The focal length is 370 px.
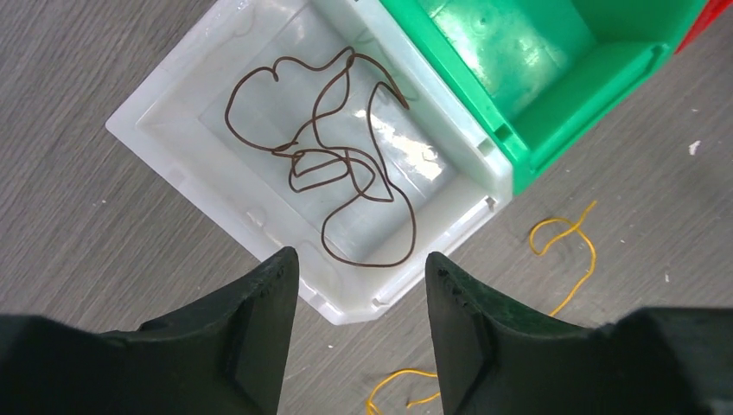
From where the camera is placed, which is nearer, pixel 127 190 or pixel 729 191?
pixel 127 190

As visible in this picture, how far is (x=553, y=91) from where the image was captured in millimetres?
240

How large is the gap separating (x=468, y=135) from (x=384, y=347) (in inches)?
7.46

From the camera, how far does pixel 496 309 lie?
85 millimetres

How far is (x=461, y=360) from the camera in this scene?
8.7 cm

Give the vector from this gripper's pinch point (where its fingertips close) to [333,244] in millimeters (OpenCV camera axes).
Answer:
(-21, 6, 112)

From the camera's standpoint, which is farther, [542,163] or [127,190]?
[127,190]

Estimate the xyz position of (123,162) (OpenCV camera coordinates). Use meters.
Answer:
(-0.154, -0.030, 0.234)

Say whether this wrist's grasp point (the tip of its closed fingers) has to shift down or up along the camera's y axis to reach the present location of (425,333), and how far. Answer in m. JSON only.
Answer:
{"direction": "down", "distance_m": 0.079}

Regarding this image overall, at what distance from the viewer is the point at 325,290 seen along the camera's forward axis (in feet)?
0.627

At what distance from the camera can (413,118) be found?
24.1 cm

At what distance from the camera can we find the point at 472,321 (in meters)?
0.079

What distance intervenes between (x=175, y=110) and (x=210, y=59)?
33 mm

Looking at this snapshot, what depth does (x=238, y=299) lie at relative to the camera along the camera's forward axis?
0.091 metres

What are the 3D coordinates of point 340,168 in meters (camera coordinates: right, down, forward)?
(-0.017, -0.028, 0.247)

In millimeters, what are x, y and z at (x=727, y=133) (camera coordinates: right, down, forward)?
(265, -56, 271)

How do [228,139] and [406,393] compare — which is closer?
[228,139]

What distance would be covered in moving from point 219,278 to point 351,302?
0.111 metres

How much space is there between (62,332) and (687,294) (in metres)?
0.409

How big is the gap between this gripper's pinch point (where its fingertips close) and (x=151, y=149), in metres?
0.101

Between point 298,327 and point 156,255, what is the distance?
112 mm

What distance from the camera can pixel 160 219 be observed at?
247mm

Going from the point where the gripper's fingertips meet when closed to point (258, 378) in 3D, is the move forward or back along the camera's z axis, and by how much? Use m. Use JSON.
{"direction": "back", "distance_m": 0.060}

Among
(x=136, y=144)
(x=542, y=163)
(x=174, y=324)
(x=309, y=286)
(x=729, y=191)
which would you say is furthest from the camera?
(x=729, y=191)

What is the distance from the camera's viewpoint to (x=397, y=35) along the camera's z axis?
158mm

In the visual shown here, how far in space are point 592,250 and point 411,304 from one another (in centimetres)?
14.6

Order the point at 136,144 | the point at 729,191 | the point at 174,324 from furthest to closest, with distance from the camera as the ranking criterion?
the point at 729,191 > the point at 136,144 > the point at 174,324
